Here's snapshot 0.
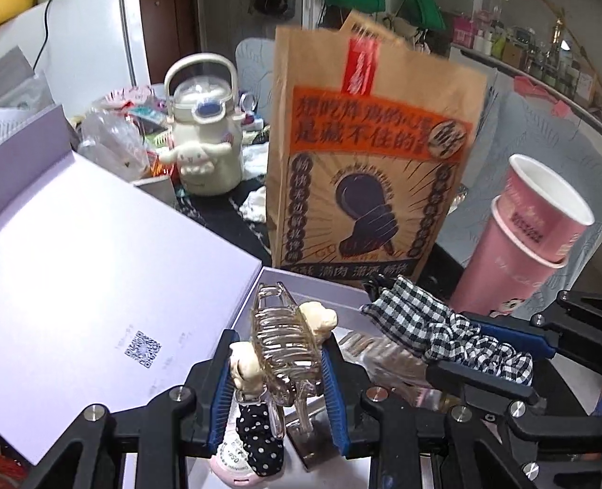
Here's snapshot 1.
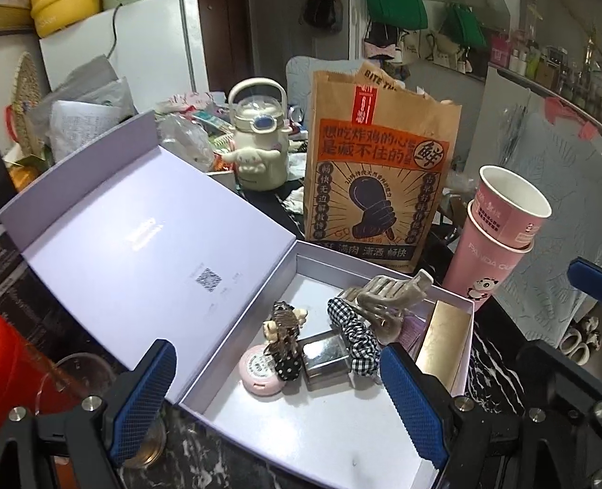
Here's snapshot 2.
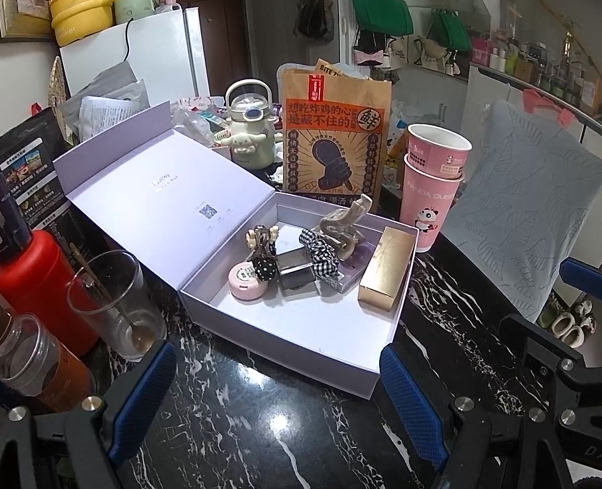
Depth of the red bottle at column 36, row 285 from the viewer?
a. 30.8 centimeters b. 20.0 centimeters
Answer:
b.
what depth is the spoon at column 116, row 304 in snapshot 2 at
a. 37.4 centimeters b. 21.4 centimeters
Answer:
b.
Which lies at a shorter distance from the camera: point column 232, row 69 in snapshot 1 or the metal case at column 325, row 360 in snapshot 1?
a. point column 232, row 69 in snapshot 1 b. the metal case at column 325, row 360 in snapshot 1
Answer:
b.
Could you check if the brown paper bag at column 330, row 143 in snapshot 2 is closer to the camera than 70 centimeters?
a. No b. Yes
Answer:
b.
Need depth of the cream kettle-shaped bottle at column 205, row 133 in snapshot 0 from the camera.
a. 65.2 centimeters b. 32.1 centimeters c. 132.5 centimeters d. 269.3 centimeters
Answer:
b.
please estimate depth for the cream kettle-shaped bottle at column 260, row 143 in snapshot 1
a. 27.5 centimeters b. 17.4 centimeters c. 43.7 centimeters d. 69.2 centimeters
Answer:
c.
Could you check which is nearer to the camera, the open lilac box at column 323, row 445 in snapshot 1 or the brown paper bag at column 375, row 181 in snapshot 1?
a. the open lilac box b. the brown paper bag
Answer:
a.
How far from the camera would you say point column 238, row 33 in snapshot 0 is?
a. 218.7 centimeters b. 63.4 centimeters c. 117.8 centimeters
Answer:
a.
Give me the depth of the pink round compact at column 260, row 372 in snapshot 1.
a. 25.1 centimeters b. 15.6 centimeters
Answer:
a.
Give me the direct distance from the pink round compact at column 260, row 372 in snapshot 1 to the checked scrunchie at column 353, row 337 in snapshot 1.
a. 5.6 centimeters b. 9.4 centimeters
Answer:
b.
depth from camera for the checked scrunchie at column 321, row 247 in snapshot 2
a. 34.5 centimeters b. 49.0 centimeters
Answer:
a.
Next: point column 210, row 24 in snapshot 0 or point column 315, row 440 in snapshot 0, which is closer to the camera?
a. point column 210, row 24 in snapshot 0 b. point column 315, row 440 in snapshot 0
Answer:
b.
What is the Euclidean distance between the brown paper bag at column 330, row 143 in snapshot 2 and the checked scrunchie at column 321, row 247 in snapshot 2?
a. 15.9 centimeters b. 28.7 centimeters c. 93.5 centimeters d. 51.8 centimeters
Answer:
a.
